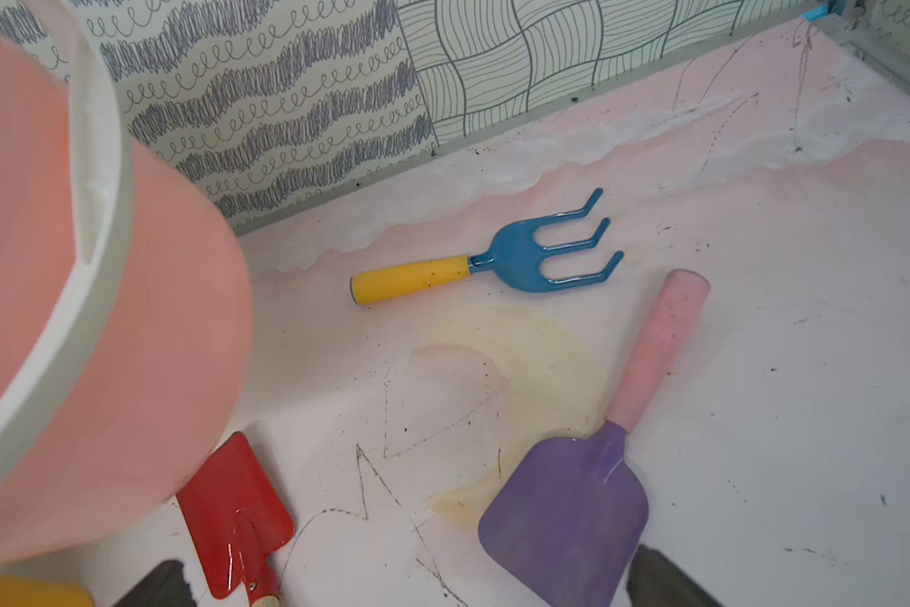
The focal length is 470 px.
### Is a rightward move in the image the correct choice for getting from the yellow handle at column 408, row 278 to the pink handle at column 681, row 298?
yes

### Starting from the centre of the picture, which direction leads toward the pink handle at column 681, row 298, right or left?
right

